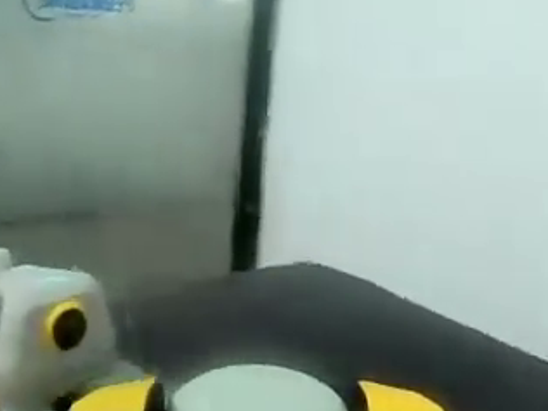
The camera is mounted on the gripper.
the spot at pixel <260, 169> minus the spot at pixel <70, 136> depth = 24 centimeters.
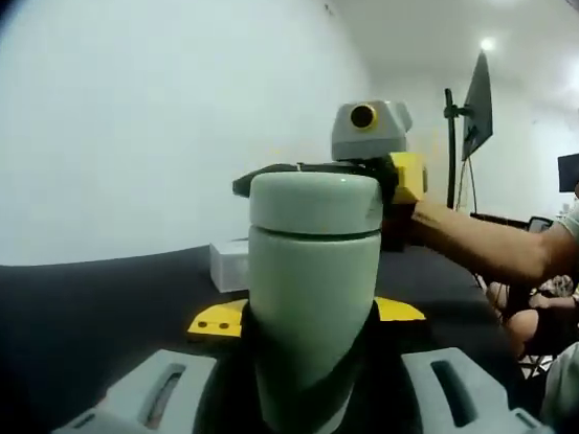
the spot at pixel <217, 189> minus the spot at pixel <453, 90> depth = -100 centimeters.
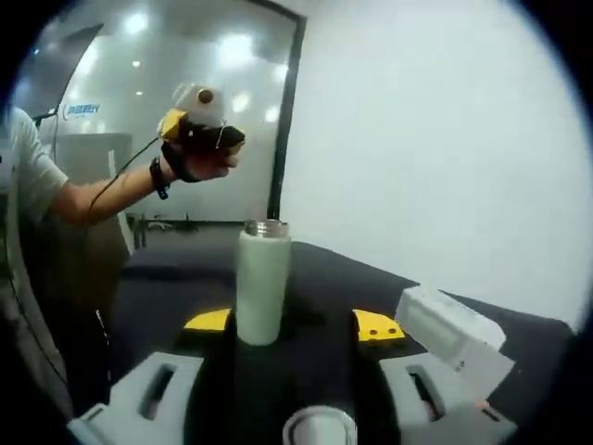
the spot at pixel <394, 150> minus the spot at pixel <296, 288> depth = 14 centimeters.
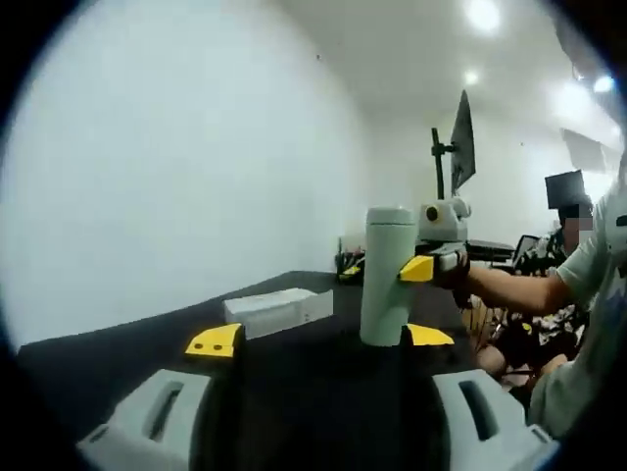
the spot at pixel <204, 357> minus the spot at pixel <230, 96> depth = -52 centimeters.
